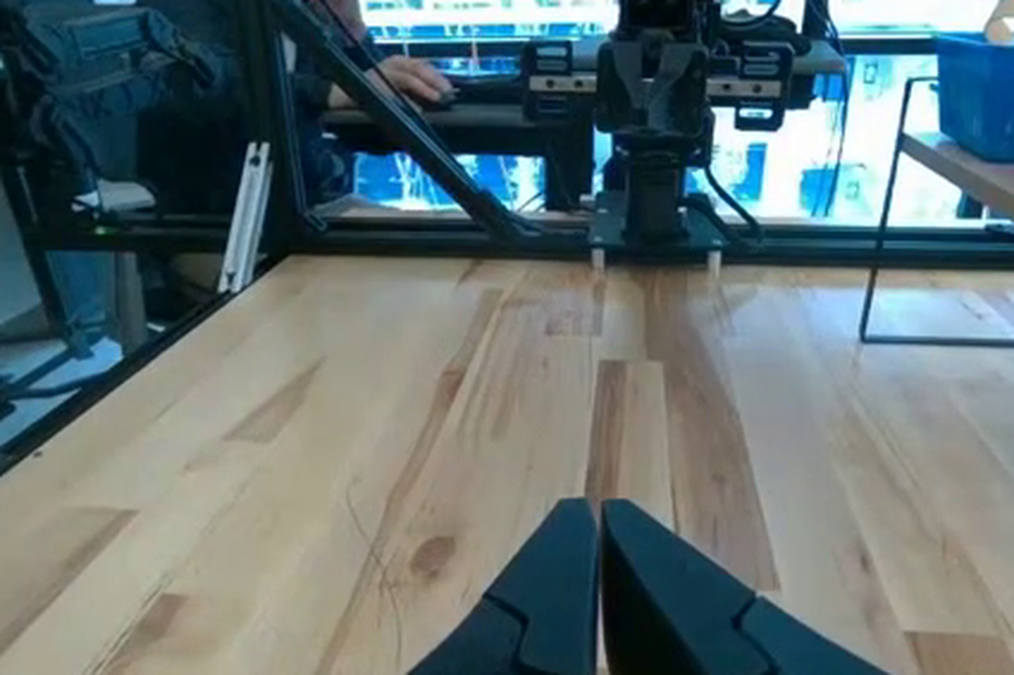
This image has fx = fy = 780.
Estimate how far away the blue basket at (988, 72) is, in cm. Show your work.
Physical size: about 6.0 cm
Opposite edges: (990, 44), (990, 158)
Apparent size = 158 - 44 = 114 px
Depth = focal length * physical size / apparent size = 780 * 6.0 / 114 = 41.1 cm
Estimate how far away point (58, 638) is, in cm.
29.3
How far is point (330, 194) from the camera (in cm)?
83.1
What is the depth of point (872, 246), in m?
0.70
